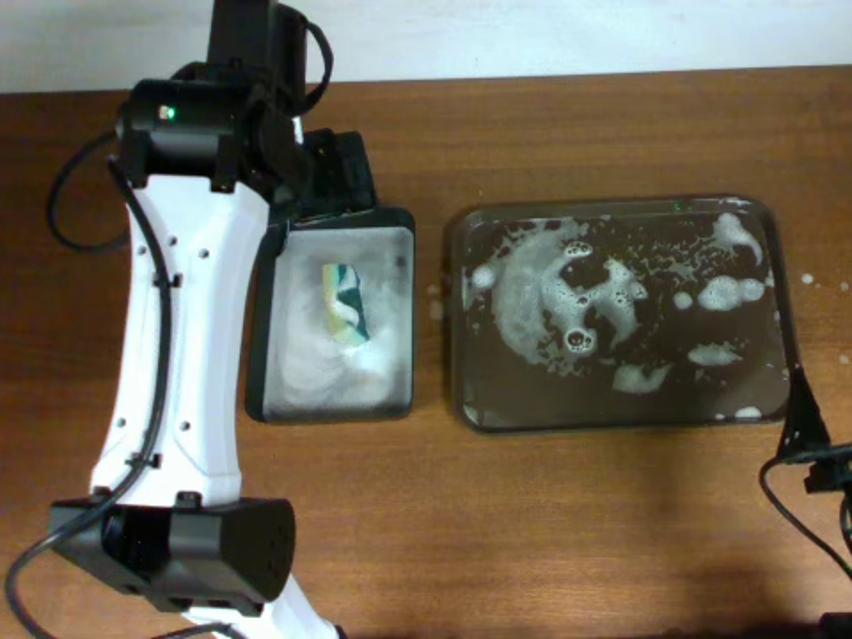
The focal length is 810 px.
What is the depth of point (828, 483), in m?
0.658
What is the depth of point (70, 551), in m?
0.420
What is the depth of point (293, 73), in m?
0.544
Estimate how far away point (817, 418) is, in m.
0.654
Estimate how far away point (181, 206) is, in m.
0.445
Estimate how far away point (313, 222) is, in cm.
64.9
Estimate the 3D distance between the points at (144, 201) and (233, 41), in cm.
13.2
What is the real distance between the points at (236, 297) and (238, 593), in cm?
17.4
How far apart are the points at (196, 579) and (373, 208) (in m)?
0.315
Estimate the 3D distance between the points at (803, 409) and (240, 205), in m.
0.459
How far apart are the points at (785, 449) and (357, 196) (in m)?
0.413
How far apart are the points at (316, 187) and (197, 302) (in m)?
0.222
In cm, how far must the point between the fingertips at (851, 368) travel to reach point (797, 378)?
5.3
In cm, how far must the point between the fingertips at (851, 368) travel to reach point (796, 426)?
7.2
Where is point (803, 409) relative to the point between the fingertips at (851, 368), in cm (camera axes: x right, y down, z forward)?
-5.4, 3.1, -3.8
